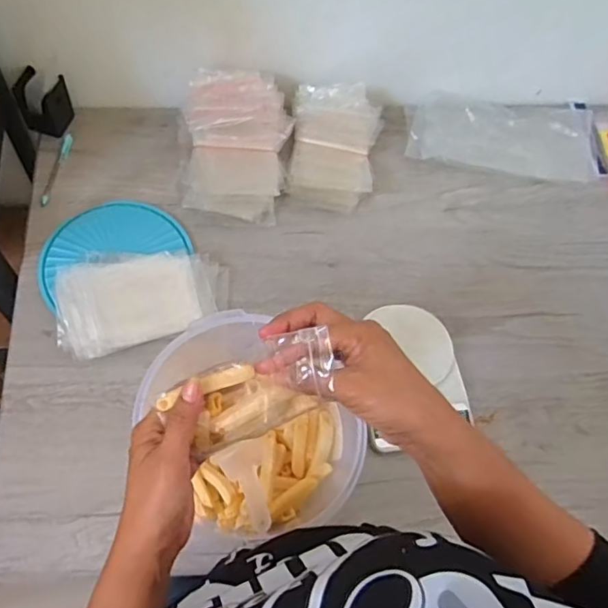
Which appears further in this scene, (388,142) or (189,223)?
(388,142)

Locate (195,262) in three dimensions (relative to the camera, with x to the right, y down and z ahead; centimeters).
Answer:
(-15.1, -5.7, 73.6)

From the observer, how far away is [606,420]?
77.2 cm

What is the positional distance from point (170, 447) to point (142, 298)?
14.02 inches

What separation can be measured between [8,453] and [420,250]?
2.062ft

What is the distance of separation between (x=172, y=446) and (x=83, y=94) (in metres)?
0.667

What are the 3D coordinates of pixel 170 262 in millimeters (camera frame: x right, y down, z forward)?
(-181, -57, 720)

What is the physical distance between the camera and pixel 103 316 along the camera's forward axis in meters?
0.656

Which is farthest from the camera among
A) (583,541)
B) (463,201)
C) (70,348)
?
(463,201)

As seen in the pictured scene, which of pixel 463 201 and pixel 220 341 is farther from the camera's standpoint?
pixel 463 201

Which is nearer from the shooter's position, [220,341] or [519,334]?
[220,341]

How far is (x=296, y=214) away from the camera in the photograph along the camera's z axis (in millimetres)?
831

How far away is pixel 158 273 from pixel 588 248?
0.645 m

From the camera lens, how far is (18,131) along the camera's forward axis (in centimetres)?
88.2

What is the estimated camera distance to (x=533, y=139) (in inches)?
36.40

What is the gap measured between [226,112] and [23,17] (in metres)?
0.315

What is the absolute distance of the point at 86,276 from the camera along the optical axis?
0.674 m

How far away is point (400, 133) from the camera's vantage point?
90.1 centimetres

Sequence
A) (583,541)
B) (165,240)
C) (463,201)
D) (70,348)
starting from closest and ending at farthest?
(583,541) → (70,348) → (165,240) → (463,201)

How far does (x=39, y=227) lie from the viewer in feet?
2.482

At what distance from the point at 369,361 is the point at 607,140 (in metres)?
0.781

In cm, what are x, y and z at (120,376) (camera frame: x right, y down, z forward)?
(-23.7, 9.3, 67.9)

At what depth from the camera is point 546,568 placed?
389 mm
